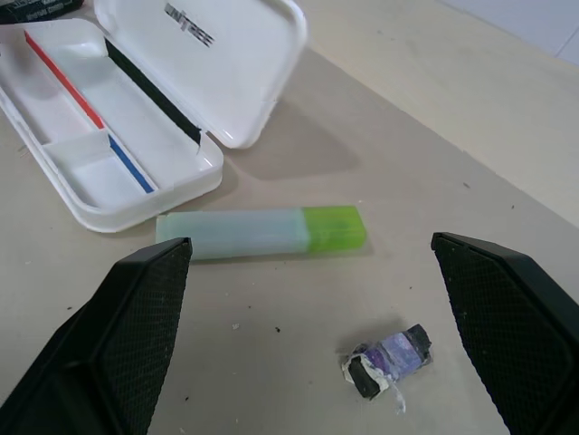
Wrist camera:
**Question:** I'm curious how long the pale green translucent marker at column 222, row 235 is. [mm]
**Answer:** 108 mm.

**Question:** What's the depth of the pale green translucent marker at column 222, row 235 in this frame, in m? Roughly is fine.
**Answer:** Maybe 0.18 m.

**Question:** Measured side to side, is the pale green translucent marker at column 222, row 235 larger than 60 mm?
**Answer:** No

